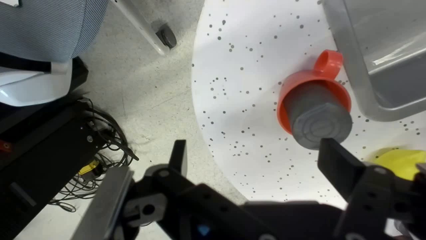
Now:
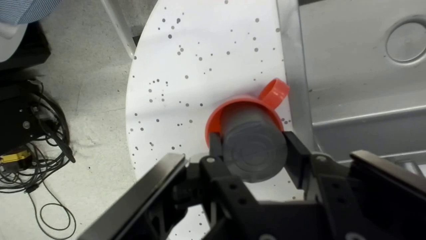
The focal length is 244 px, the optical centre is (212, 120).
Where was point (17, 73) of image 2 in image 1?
[66, 96]
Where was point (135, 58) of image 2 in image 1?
[192, 64]
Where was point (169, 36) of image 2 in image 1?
[219, 38]
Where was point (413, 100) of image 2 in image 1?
out of view
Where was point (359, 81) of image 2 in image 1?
[407, 21]
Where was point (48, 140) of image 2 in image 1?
[110, 146]
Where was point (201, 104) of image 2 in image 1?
[259, 88]
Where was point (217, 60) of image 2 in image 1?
[267, 46]
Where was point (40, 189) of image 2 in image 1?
hidden
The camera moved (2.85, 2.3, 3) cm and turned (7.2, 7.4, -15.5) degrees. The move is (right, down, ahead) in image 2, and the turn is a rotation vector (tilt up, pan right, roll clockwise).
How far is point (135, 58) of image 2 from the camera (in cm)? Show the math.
Same point in image 1: (192, 64)
Lens distortion: small
With the camera's turn undone = (192, 64) rotated by (-7.2, -7.4, 15.5) degrees = (173, 87)
Parallax in x = 173 - 135 = 38 px
Pixels from centre = 173 - 212 = -39 px
Depth = (focal length * move right - pixels from centre * move ahead) / parallax = (244 * 2.85 - (-39) * 3) / 38 = (695.4 - (-117)) / 38 = 812.4 / 38 = 21.4 cm
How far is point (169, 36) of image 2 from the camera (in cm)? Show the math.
Same point in image 1: (219, 38)
Lens distortion: small
With the camera's turn undone = (219, 38) rotated by (-7.2, -7.4, 15.5) degrees = (205, 71)
Parallax in x = 205 - 169 = 36 px
Pixels from centre = 205 - 212 = -7 px
Depth = (focal length * move right - pixels from centre * move ahead) / parallax = (244 * 2.85 - (-7) * 3) / 36 = (695.4 - (-21)) / 36 = 716.4 / 36 = 19.9 cm
